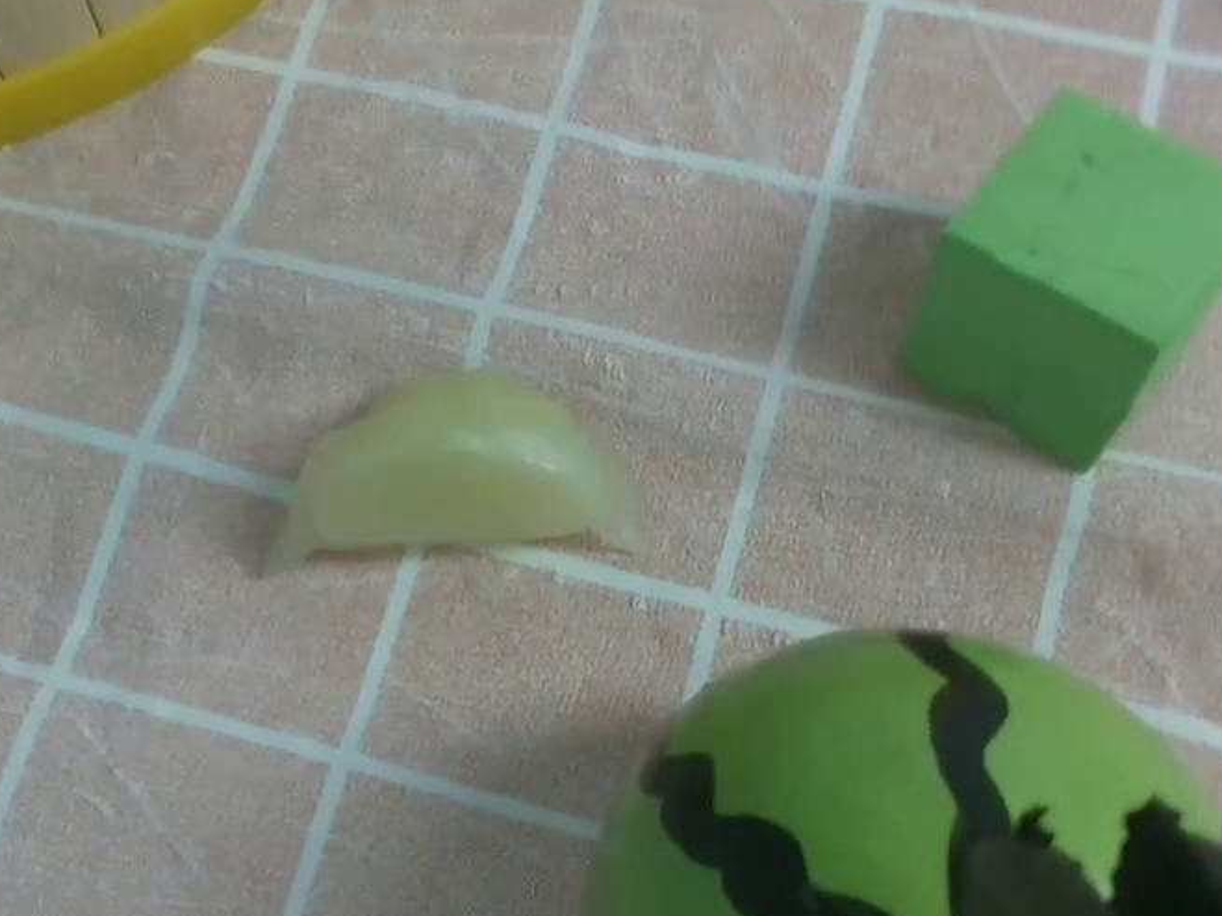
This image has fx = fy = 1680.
If you convert top-origin pixel y to y-up coordinates using y' = height - y, which has the larger y', the green cube at column 1107, row 225 or the toy watermelon?
the green cube
Suppose the green cube at column 1107, row 225 and the toy watermelon swapped spots. In the image, which side of the green cube at column 1107, row 225 would the toy watermelon then be on: left or right?
right
If a robot sorting these two by position mixed up its rule and ordered them left-to-right instead of right-to-left, which comes first, the green cube at column 1107, row 225 or the toy watermelon?
the toy watermelon
